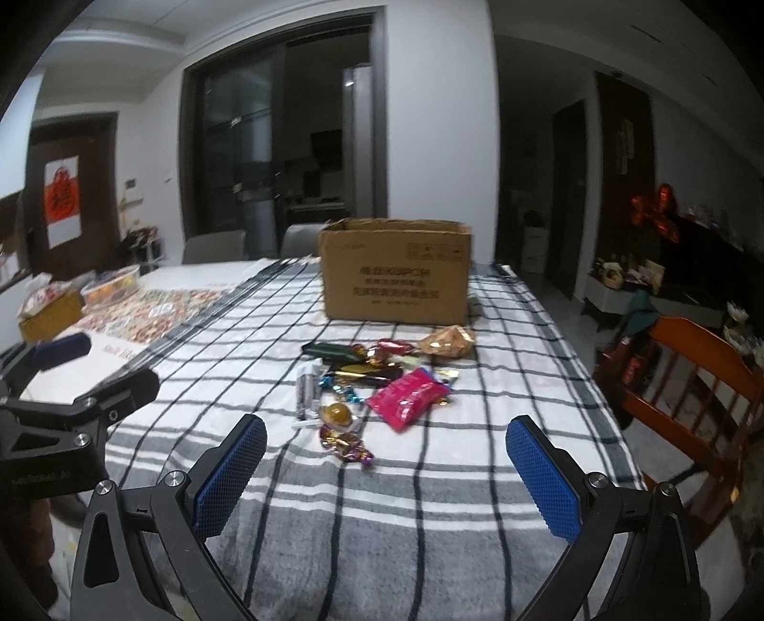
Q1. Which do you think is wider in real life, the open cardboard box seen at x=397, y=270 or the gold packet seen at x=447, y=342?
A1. The open cardboard box.

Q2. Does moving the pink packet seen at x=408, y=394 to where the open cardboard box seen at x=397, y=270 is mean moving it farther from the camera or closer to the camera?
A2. Farther.

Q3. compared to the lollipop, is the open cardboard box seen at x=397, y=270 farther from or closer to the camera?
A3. Farther.

